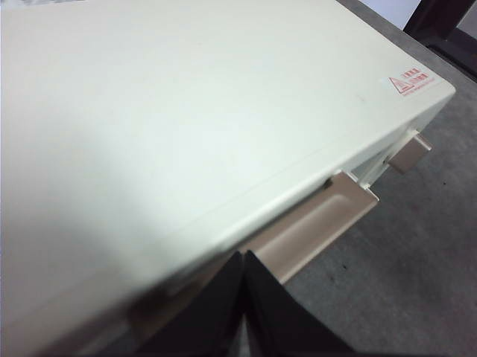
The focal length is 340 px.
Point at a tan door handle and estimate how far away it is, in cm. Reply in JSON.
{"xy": [321, 224], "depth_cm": 17.0}
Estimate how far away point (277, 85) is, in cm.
20.8
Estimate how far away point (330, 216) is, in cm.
17.4
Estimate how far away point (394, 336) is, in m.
0.35
